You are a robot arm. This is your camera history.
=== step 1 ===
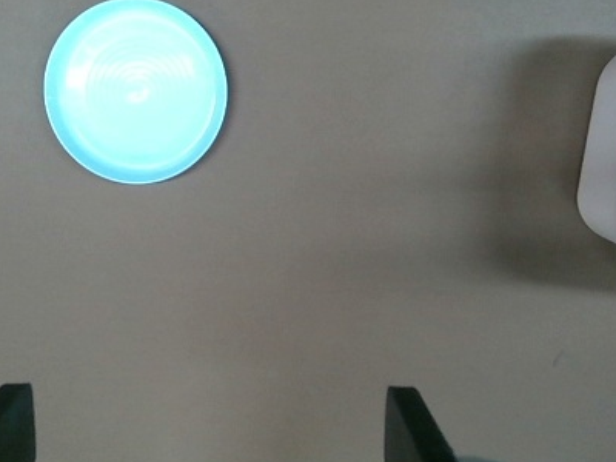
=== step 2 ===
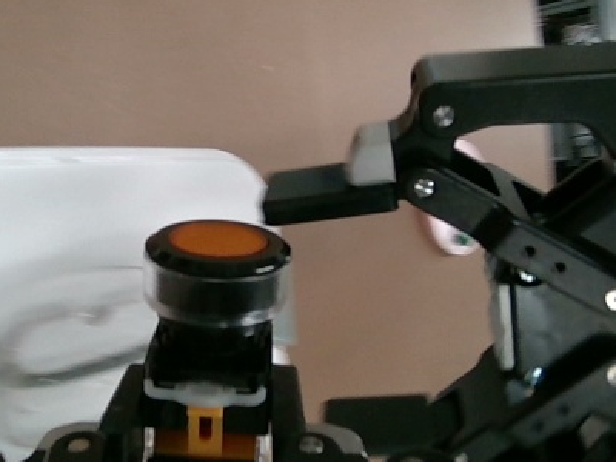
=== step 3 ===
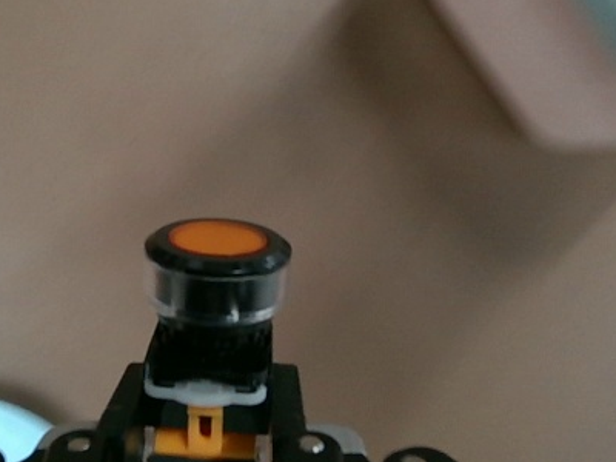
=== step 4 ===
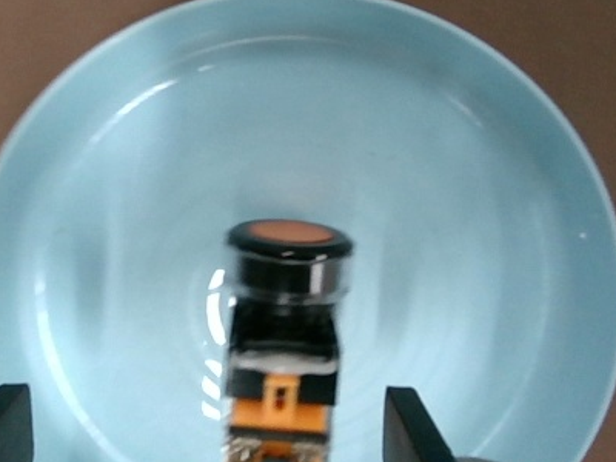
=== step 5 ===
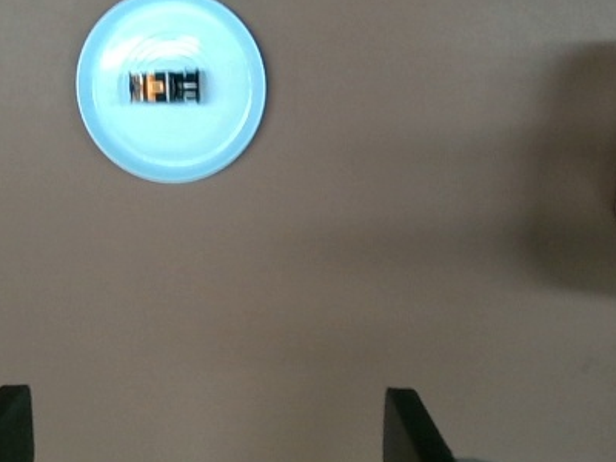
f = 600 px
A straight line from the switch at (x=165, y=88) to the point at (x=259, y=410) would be 36 centimeters long.
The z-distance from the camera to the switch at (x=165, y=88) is 57 centimeters.
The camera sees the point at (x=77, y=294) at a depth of 62 centimeters.
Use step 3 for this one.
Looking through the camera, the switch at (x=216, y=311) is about 13 centimeters away.
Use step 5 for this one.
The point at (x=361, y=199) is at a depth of 62 centimeters.
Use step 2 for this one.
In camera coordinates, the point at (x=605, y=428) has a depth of 19 centimeters.
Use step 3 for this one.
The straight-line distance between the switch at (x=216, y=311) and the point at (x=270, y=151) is 27 centimeters.
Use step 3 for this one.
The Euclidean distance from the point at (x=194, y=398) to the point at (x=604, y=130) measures 34 centimeters.
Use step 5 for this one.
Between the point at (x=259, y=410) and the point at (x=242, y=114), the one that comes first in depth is the point at (x=242, y=114).
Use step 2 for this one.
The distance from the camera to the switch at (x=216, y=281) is 13 centimeters.
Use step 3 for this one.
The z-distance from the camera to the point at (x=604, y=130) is 38 centimeters.
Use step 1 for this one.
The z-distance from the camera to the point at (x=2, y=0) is 56 centimeters.
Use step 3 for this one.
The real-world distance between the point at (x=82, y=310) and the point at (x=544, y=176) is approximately 34 centimeters.
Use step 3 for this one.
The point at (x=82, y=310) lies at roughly 35 centimeters from the camera.
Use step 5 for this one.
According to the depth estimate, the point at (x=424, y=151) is 62 centimeters from the camera.
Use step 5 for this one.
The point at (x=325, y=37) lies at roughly 58 centimeters from the camera.
